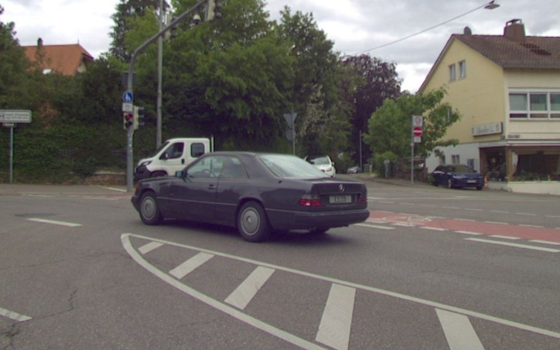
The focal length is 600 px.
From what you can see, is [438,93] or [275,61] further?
[438,93]

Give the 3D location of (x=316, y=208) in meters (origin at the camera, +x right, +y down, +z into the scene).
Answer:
(0.50, 0.43, 8.25)

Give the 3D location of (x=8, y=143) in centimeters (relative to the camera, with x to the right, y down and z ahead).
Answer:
(-1197, -133, 2627)

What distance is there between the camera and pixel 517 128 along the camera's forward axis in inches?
1389

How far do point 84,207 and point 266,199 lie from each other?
298 inches

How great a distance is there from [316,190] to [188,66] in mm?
24614

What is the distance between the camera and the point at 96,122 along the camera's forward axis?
27.5 meters

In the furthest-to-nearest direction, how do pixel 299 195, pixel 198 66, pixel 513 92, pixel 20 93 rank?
pixel 513 92 > pixel 198 66 > pixel 20 93 > pixel 299 195

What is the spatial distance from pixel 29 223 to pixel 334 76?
34.0 metres

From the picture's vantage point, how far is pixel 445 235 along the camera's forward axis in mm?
10267

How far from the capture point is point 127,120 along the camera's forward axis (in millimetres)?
27957

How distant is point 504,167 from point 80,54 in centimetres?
5853

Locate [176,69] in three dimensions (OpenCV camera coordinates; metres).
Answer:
(-5.11, -5.07, 29.49)

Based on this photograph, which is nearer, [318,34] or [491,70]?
[491,70]

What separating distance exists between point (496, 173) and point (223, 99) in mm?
17918

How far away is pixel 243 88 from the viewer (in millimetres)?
27905

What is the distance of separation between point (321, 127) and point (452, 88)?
30.9 feet

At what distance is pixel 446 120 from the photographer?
36444 mm

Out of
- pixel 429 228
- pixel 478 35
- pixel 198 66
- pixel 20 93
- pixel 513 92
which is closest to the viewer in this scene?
pixel 429 228

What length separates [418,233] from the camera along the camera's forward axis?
1045 centimetres

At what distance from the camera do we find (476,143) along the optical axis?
38472 millimetres

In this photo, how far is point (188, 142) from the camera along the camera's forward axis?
2610 cm

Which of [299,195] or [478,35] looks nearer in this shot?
[299,195]
